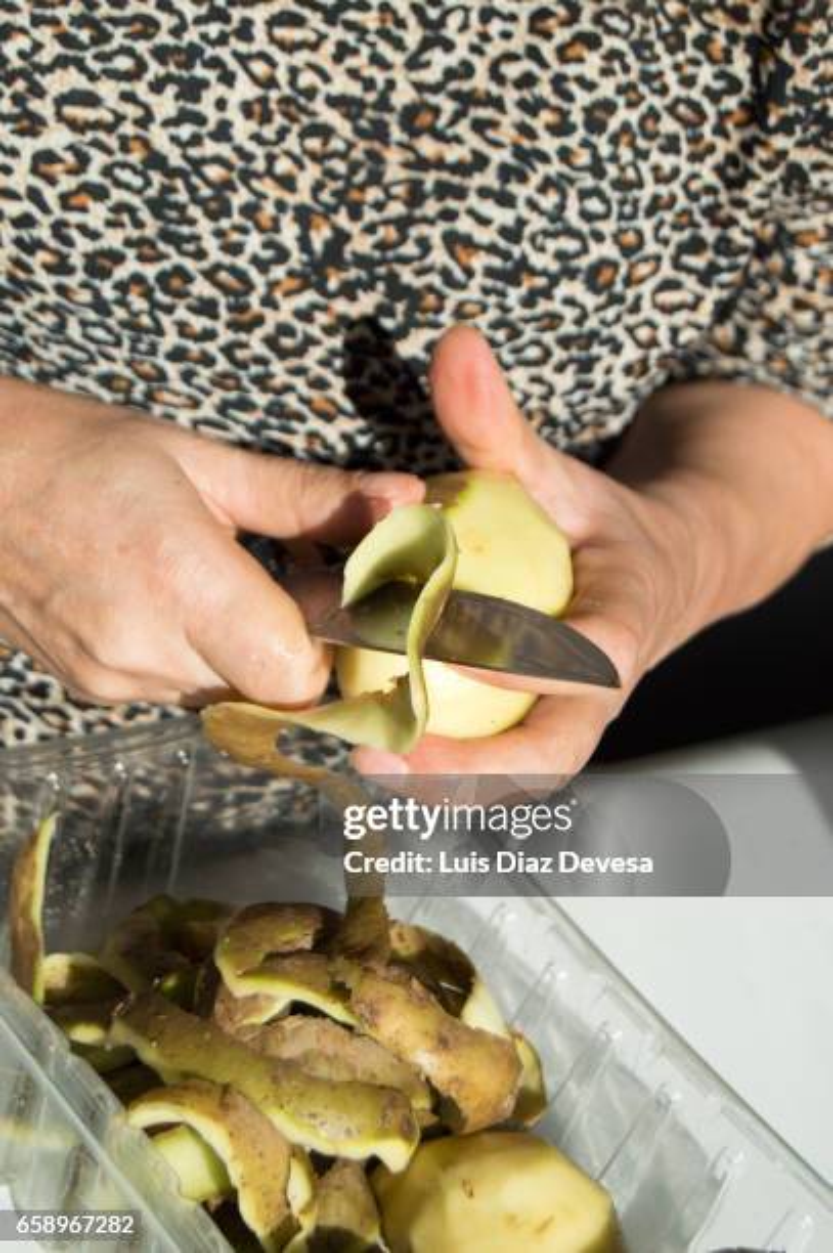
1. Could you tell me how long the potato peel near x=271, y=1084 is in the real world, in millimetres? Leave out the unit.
85
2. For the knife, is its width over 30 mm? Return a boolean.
False
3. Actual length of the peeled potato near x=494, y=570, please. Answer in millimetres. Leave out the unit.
75
